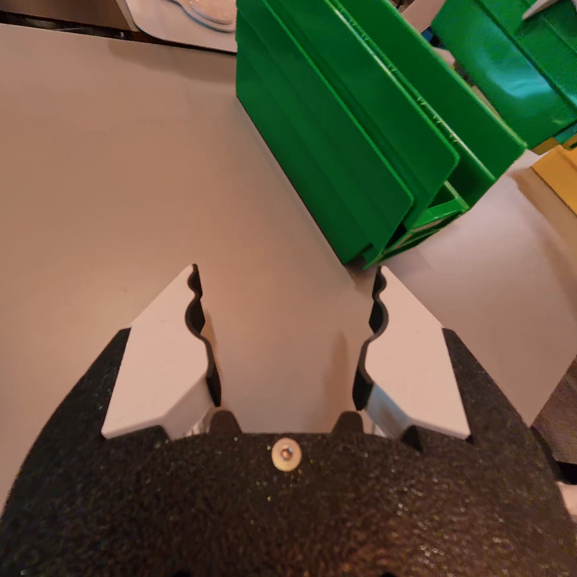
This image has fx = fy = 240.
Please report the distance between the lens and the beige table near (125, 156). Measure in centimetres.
~22 cm
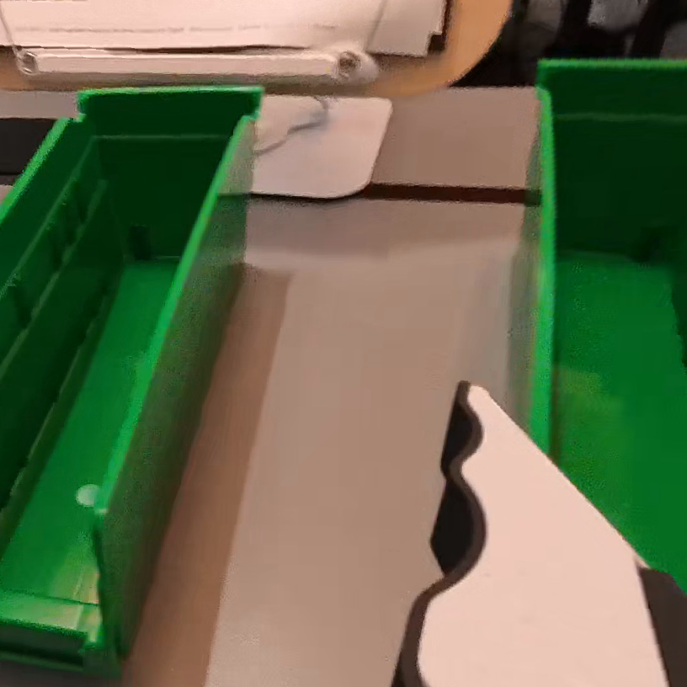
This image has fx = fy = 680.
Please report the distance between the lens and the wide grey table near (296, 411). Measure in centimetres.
~34 cm
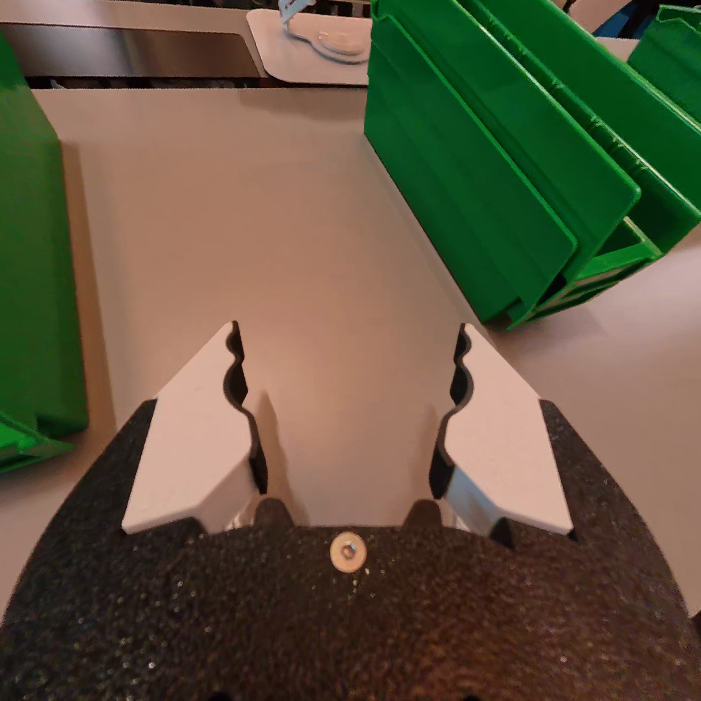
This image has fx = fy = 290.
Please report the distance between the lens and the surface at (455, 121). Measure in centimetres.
~21 cm
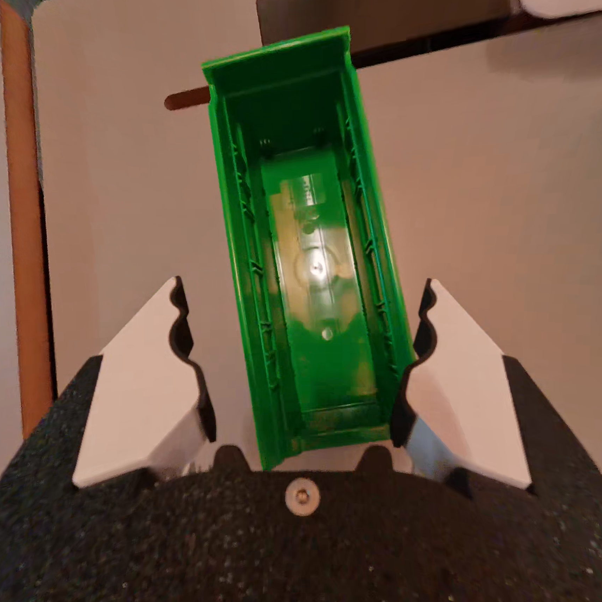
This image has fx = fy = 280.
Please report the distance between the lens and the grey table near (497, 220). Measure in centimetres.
~27 cm
